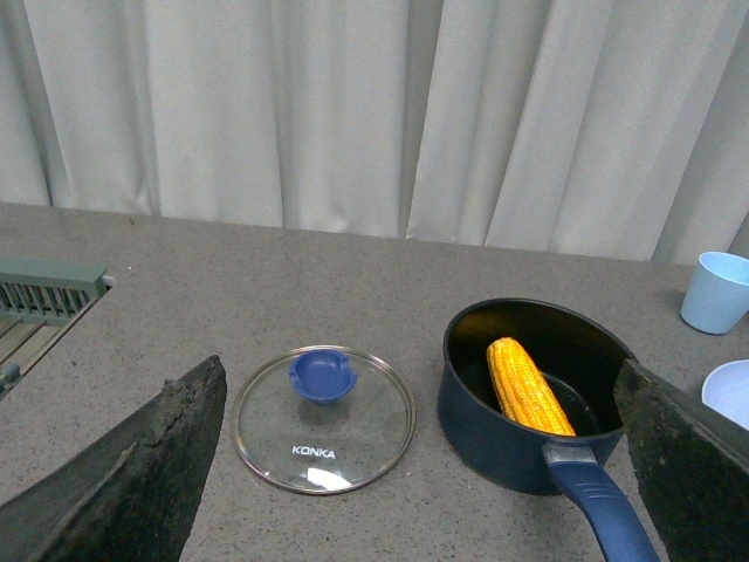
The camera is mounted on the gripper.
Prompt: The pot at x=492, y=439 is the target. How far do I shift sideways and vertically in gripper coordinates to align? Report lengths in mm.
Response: It's 81 mm to the right and 214 mm down.

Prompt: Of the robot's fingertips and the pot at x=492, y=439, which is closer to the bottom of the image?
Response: The pot at x=492, y=439 is nearer the bottom of the image than the robot's fingertips.

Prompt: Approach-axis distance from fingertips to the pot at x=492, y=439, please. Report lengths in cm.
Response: 17.4 cm more.

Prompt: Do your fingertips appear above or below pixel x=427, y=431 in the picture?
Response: In the picture, the fingertips are above pixel x=427, y=431.

